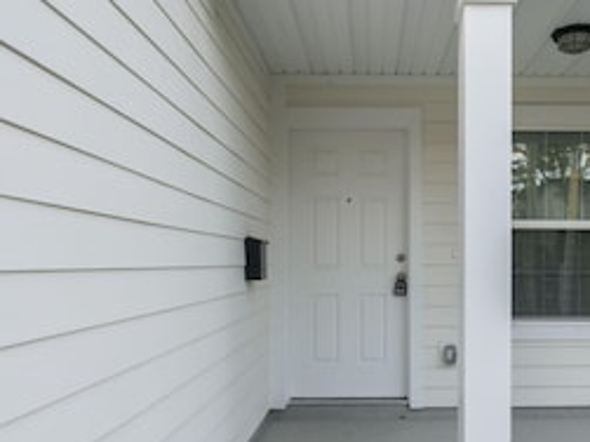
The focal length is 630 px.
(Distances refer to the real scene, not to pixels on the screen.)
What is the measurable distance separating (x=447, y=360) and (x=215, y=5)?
2546mm

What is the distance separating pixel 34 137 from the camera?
1.42 m

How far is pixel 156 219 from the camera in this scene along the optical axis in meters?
2.07

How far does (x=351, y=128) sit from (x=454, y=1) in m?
1.53

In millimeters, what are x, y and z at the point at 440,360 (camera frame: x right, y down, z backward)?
(985, 938, -4036)

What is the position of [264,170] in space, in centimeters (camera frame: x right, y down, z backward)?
(-15, -30, -406)

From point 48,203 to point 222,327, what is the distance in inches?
60.3

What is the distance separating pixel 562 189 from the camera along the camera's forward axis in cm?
405

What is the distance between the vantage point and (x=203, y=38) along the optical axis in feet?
8.78

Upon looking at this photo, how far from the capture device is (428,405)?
13.2 feet

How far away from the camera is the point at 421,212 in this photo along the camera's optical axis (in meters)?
4.11

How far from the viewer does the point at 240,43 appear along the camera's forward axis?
3401 millimetres

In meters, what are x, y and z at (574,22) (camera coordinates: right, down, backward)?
(1.41, -0.99, -3.07)

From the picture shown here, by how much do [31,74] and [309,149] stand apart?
2.99 m

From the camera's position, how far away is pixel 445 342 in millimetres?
4035

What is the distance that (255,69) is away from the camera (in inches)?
150
